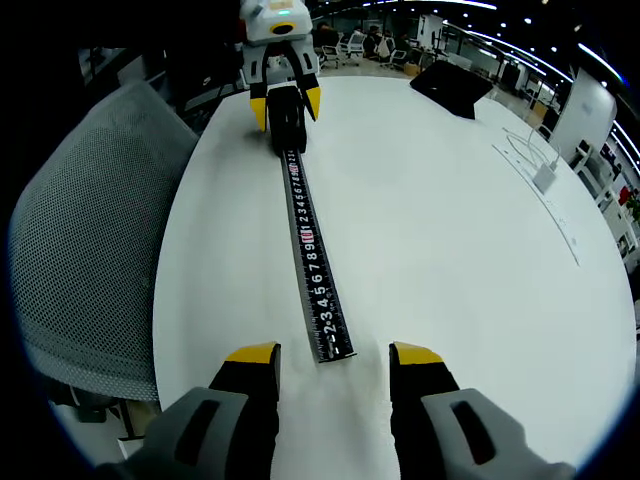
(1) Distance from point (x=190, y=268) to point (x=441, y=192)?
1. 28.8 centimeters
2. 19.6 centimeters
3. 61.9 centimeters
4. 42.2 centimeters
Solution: 1
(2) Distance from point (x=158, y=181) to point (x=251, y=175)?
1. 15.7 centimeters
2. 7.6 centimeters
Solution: 1
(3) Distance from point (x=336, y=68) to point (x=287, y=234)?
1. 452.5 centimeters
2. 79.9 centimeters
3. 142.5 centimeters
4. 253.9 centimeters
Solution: 1
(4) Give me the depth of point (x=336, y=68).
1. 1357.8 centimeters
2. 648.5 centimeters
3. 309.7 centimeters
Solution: 3
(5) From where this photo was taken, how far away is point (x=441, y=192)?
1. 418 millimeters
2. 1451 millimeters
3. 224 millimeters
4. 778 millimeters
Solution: 3
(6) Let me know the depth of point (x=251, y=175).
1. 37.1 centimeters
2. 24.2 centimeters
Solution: 2
